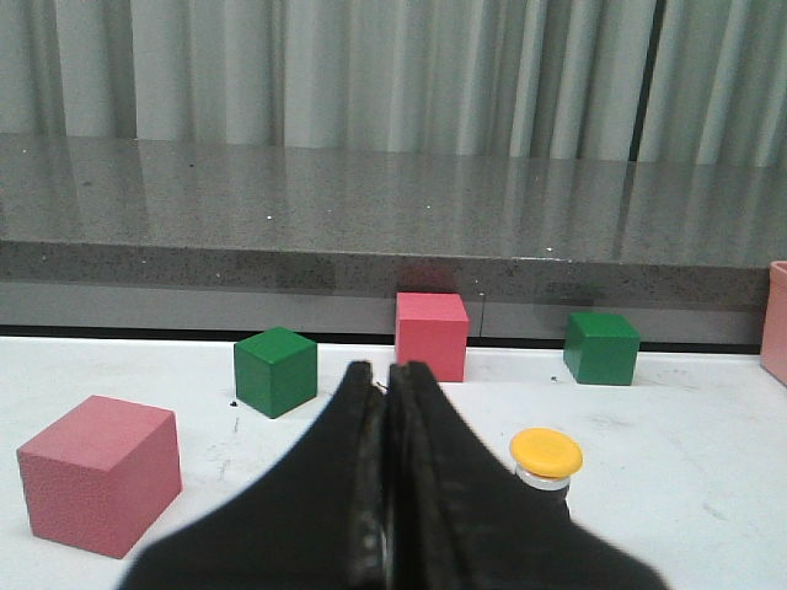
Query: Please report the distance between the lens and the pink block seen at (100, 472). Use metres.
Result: 0.32 metres
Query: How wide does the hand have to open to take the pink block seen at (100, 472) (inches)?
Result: 4 inches
